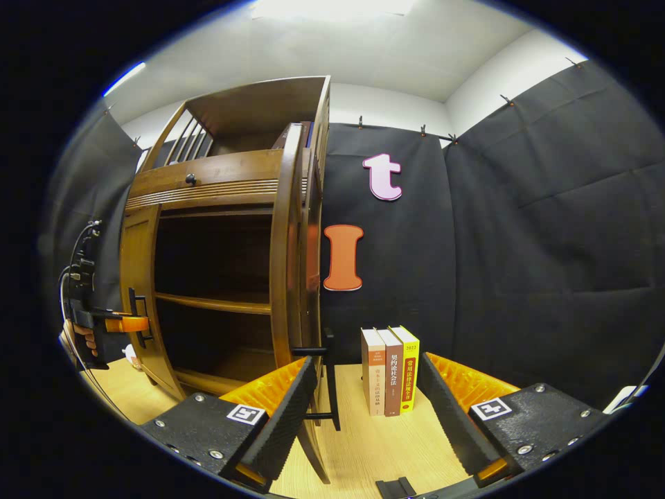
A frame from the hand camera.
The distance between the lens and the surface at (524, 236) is 62 cm.
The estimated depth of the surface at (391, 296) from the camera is 97 cm.
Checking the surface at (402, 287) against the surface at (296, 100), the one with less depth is the surface at (296, 100).
